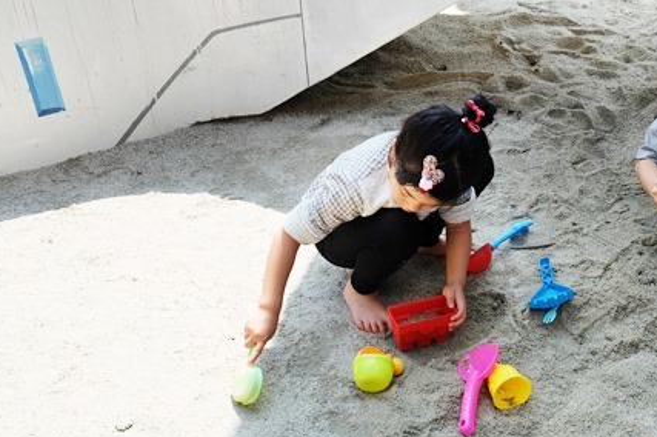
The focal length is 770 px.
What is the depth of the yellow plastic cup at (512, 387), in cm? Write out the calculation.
Opposite edges: (507, 363), (507, 410)
Actual span ≈ 10.8 cm
Span in the image = 410 - 363 = 47 px
Distance = focal length × actual span / span in the image = 770 × 10.8 / 47 = 176.9 cm
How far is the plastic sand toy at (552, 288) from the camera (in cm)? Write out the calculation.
Opposite edges: (538, 261), (574, 296)
Actual span ≈ 13.2 cm
Span in the image = √((574 - 538)² + (296 - 261)²) = 50 px
Distance = focal length × actual span / span in the image = 770 × 13.2 / 50 = 203.3 cm
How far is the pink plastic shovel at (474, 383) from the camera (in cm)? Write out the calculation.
Opposite edges: (491, 343), (461, 434)
Actual span ≈ 22.6 cm
Span in the image = √((491 - 461)² + (434 - 343)²) = 96 px
Distance = focal length × actual span / span in the image = 770 × 22.6 / 96 = 181.3 cm
